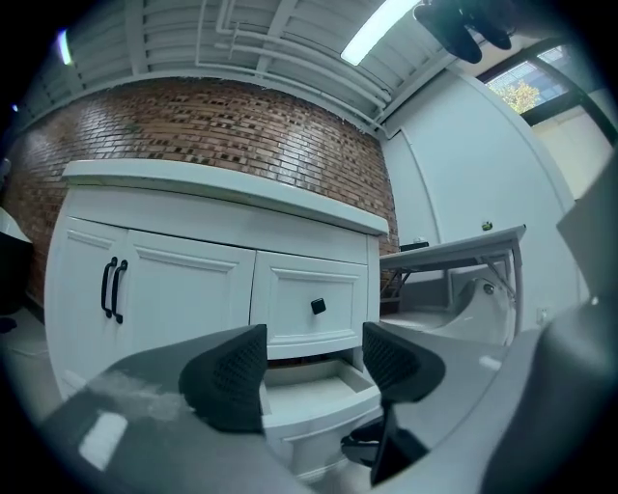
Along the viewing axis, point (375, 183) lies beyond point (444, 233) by 14.0 inches.
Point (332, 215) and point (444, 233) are 40.7 inches apart.
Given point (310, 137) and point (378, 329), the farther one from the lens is point (310, 137).
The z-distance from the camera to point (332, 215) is 13.0 inches.
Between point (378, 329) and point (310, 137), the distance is 53.1 inches.
